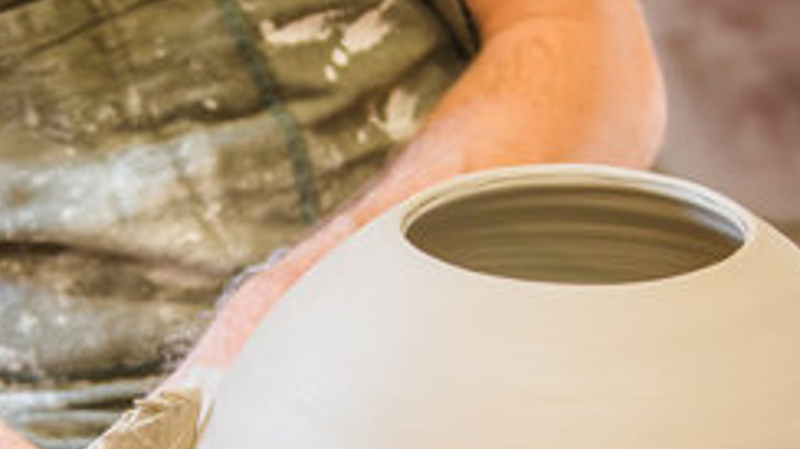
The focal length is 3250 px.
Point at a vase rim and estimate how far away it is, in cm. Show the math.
Position in the image: (578, 237)
Opposite edges: (395, 221), (759, 231)
Size in pixels = sqrt((759 - 395)^2 + (231 - 221)^2) = 364 px
Actual size ≈ 13.4 cm
Distance from the camera = focal length * actual size / size in pixels = 3250 * 13.4 / 364 = 119.6 cm
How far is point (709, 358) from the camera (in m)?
1.09
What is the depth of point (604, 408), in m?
1.08
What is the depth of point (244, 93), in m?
1.55
